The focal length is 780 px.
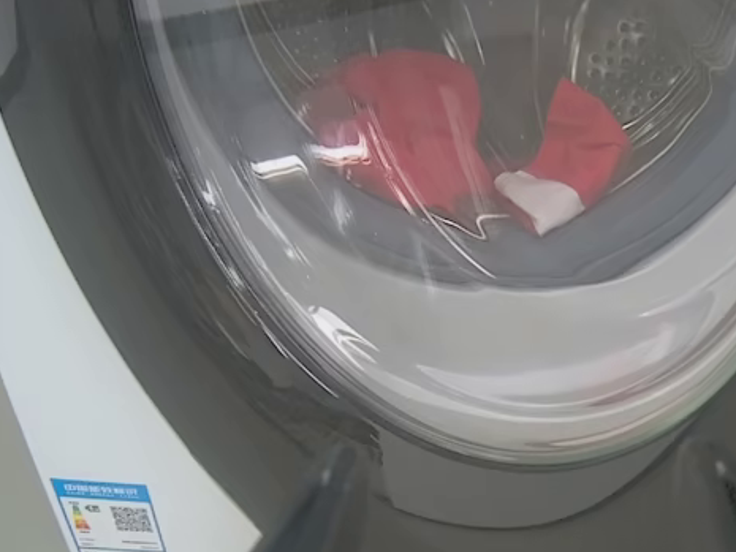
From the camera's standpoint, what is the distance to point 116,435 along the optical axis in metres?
0.556

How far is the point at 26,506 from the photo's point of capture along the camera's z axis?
0.751 meters

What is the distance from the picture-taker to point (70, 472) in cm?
58.0

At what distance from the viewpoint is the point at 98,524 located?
60.5 centimetres

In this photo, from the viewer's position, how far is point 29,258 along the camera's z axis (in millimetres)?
493

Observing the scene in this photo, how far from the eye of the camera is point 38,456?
577 millimetres
